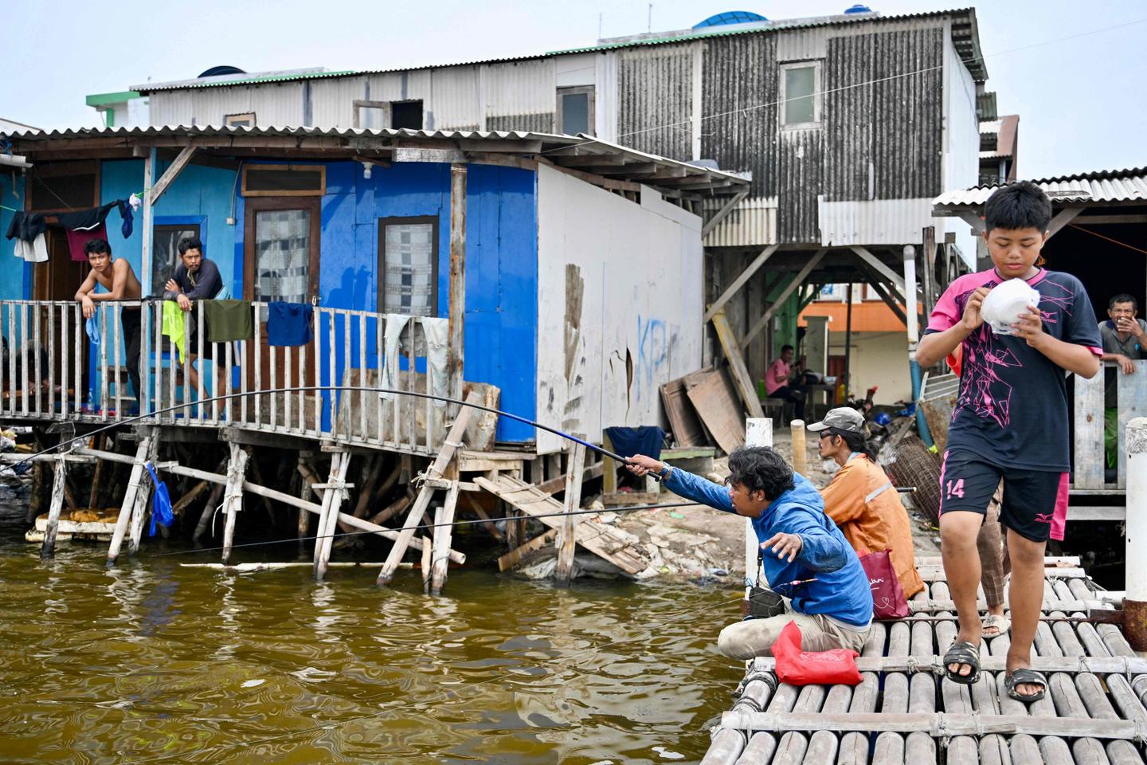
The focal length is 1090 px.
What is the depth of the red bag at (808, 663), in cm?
480.9
